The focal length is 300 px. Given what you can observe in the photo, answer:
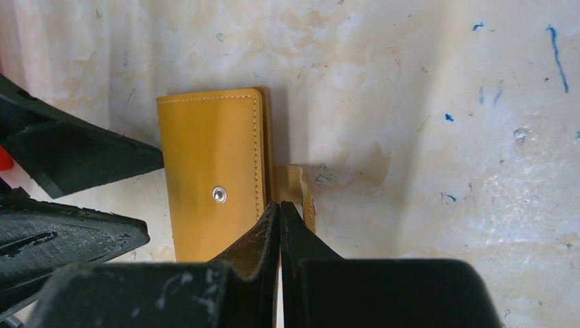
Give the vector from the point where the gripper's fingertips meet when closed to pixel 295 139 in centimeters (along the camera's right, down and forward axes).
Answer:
(0.7, -3.4, 0.4)

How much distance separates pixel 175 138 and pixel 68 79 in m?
0.13

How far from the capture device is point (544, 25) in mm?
104

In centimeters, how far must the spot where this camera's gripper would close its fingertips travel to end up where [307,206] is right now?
1.3

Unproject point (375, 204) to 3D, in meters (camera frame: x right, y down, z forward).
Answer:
(0.041, 0.019, 0.142)

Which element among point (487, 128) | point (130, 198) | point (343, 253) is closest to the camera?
point (487, 128)

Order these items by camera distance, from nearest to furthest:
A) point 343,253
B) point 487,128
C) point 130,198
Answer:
1. point 487,128
2. point 343,253
3. point 130,198

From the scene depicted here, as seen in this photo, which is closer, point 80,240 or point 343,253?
point 80,240

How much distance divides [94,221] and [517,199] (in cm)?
17.4

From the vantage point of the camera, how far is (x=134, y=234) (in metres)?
0.13

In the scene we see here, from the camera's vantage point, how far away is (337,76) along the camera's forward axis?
0.455 feet

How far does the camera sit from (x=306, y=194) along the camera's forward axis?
14.9 centimetres

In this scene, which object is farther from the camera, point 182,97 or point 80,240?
point 182,97

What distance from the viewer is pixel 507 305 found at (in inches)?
4.93

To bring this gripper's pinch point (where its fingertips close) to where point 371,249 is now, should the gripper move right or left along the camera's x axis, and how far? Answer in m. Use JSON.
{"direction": "right", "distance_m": 0.044}

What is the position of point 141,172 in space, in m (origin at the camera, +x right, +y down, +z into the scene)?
(-0.097, 0.004, 0.193)

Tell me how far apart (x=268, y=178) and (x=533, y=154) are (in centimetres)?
11.2

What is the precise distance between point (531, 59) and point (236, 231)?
0.15m

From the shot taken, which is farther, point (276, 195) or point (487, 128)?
point (276, 195)

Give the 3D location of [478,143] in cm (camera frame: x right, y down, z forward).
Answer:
(7.7, -0.9, 11.9)

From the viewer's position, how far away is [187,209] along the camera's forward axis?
0.563 ft

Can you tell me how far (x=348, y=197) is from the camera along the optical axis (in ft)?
0.48

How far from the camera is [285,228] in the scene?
106 mm

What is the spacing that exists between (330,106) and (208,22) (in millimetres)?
85

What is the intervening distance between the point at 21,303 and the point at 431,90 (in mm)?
196

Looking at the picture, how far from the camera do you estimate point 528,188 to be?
115 millimetres

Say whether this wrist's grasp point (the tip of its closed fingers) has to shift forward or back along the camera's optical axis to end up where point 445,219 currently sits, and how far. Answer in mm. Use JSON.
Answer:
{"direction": "back", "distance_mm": 19}
